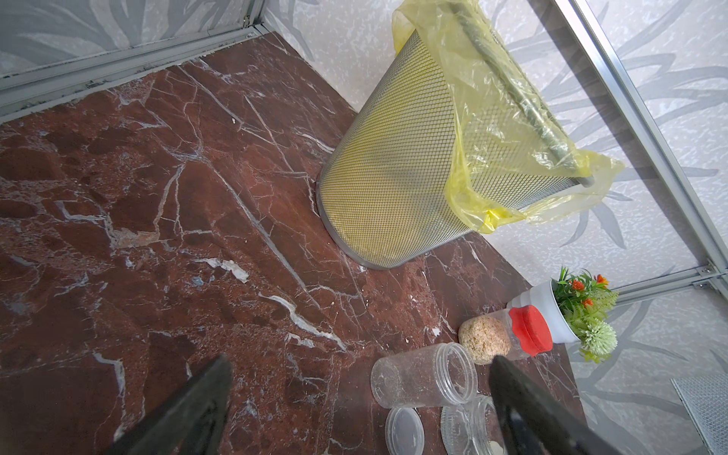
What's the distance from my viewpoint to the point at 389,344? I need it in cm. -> 36.9 centimeters.
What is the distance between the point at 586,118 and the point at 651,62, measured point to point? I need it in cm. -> 11.3 centimeters.
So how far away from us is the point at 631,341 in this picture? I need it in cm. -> 71.2 centimeters.
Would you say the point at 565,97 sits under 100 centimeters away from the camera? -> Yes.
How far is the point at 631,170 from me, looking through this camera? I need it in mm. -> 578 millimeters.
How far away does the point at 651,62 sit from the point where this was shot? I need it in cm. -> 46.0 centimeters.
